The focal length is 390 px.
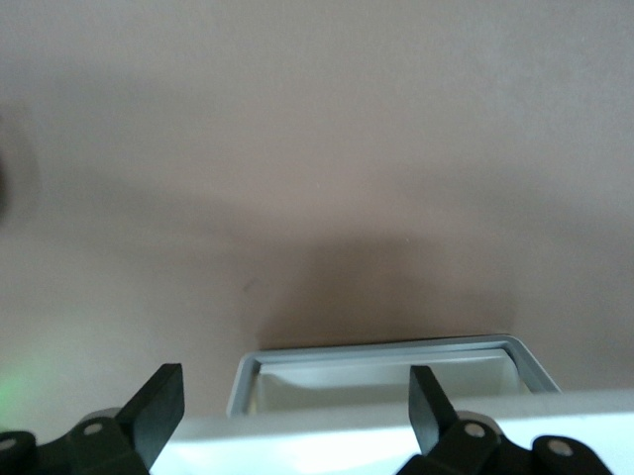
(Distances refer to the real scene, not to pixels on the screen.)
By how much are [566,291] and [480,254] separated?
9.8 centimetres

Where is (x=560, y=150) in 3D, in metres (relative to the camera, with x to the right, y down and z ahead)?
(0.201, -0.076, 0.319)

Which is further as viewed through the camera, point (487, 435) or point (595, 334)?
point (595, 334)

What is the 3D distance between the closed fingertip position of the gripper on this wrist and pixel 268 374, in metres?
0.236

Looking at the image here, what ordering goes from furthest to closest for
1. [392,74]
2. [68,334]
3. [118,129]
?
[68,334] > [118,129] > [392,74]

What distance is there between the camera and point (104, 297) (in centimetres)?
38.7

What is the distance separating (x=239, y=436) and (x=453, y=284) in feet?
0.812

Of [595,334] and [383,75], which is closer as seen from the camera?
[383,75]

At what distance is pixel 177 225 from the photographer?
0.354m

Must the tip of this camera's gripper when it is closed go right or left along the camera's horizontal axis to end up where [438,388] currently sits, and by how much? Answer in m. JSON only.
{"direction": "right", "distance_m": 0.051}

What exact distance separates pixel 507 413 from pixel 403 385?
198 millimetres

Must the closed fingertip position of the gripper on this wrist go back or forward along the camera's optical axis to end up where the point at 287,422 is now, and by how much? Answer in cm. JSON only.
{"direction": "forward", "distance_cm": 5.3}

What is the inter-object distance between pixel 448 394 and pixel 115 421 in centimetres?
36.1

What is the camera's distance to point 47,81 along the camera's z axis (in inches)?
12.09

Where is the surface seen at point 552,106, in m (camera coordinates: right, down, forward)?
(0.186, -0.109, 0.305)

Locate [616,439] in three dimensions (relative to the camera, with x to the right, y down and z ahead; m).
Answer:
(0.156, 0.104, 0.201)

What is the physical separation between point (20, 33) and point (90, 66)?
53mm

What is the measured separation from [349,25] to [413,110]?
8.1cm

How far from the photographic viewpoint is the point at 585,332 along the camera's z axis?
15.41 inches

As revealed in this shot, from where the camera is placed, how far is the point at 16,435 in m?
0.100

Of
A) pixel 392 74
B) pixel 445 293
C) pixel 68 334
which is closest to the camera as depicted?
pixel 392 74

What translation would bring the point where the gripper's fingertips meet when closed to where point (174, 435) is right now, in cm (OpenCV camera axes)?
(-7.0, 4.5, 4.5)

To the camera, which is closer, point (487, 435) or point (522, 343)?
point (487, 435)

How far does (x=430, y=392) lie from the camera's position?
12.8cm

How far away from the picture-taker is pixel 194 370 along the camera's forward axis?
0.423 meters

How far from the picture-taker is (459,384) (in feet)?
1.282

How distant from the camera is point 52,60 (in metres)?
0.301
